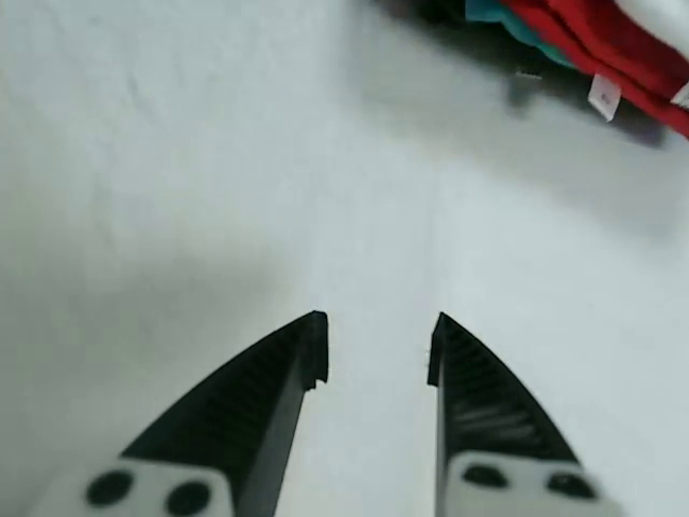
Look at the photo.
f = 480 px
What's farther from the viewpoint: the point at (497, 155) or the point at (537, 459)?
The point at (497, 155).
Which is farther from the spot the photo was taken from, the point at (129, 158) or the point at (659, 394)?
The point at (659, 394).
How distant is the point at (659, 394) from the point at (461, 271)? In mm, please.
Approx. 104 mm.
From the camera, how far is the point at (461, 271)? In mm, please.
Approx. 207 mm.
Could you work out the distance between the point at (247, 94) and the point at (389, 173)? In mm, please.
Approx. 68 mm.
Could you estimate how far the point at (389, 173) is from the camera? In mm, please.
Approx. 209 mm.
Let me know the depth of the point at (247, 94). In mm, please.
Approx. 202 mm.
